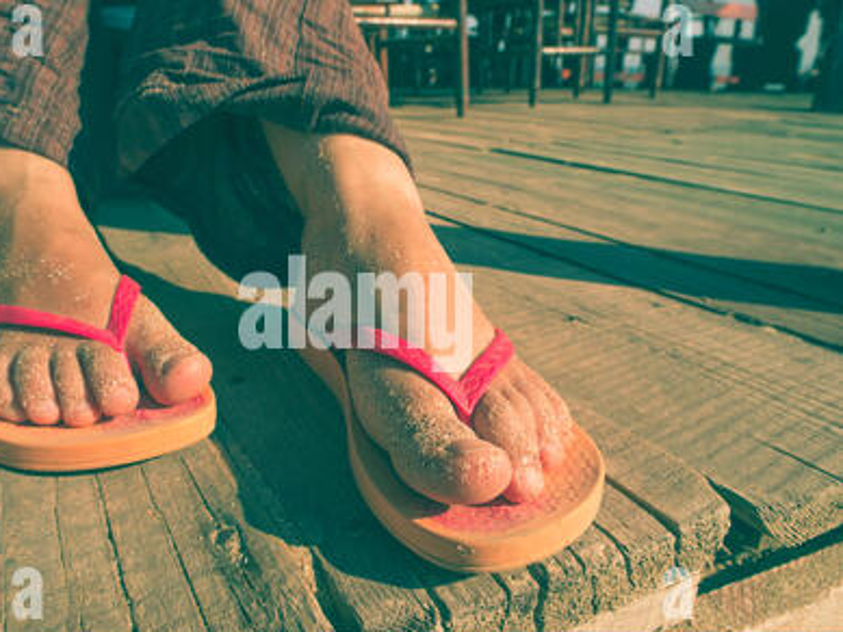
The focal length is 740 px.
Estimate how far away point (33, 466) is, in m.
0.38
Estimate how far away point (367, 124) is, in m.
0.48
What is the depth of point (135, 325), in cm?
43.6
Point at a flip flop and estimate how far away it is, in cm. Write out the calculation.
Position in the image: (464, 522)
Edge pixels: (300, 351), (564, 546)
Size in pixels = √((564 − 300)² + (546 − 351)²) = 328 px
True size ≈ 15.0 cm
Depth = focal length × true size ÷ size in pixels = 740 × 15.0 ÷ 328 = 33.8 cm
